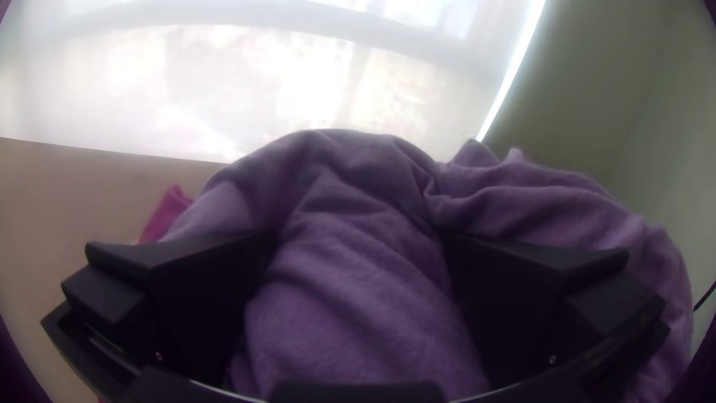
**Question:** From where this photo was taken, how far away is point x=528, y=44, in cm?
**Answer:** 40.6

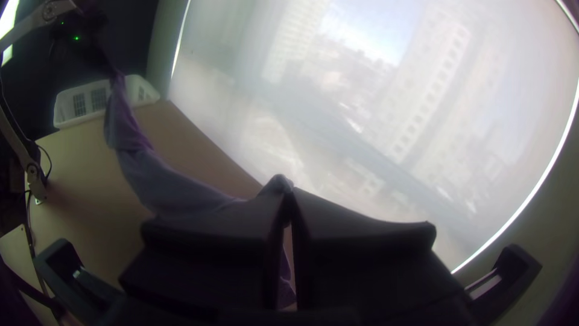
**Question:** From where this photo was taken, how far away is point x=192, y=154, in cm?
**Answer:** 64.4

